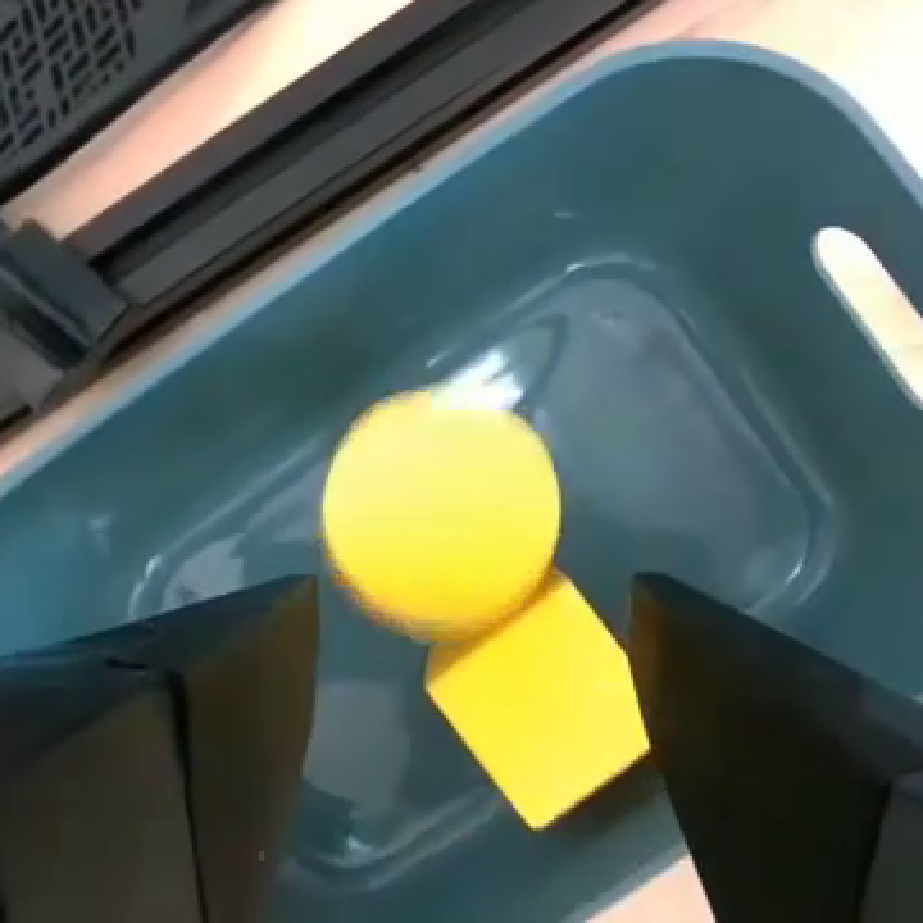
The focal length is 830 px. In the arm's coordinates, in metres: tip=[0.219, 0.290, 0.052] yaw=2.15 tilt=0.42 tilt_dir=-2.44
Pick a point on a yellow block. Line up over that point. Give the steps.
Yellow block: pixel (529, 688)
Going straight down, the gripper lands at: (474, 614)
Offset right in the image ≈ 0.010 m
Offset up in the image ≈ -0.015 m
Image right, in the arm's axes = (cos(yaw), sin(yaw)) = (cos(2.15), sin(2.15)) = (-0.547, 0.837)
Image up, in the arm's axes = (-sin(yaw), cos(yaw)) = (-0.837, -0.547)
Move = offset right · image right + offset up · image up = 0.010 · (-0.547, 0.837) + (-0.015) · (-0.837, -0.547) = (0.007, 0.017) m
Target = tip + move = (0.219, 0.290) + (0.007, 0.017) = (0.226, 0.307) m
Length of the move = √(0.007² + 0.017²) = 0.018 m
Lined up to begin with (within 0.02 m)? 0.018 < 0.02, so yes
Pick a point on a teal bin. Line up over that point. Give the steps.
Teal bin: pixel (580, 283)
Going straight down, the gripper lands at: (474, 614)
Offset right in the image ≈ 0.023 m
Offset up in the image ≈ 0.059 m
Image right, in the arm's axes = (cos(yaw), sin(yaw)) = (cos(2.15), sin(2.15)) = (-0.547, 0.837)
Image up, in the arm's axes = (-sin(yaw), cos(yaw)) = (-0.837, -0.547)
Move = offset right · image right + offset up · image up = 0.023 · (-0.547, 0.837) + 0.059 · (-0.837, -0.547) = (-0.062, -0.013) m
Target = tip + move = (0.219, 0.290) + (-0.062, -0.013) = (0.157, 0.277) m
Length of the move = √((-0.062)² + (-0.013)²) = 0.063 m
Lined up to begin with (within 0.02 m)? 0.063 ≥ 0.02, so no
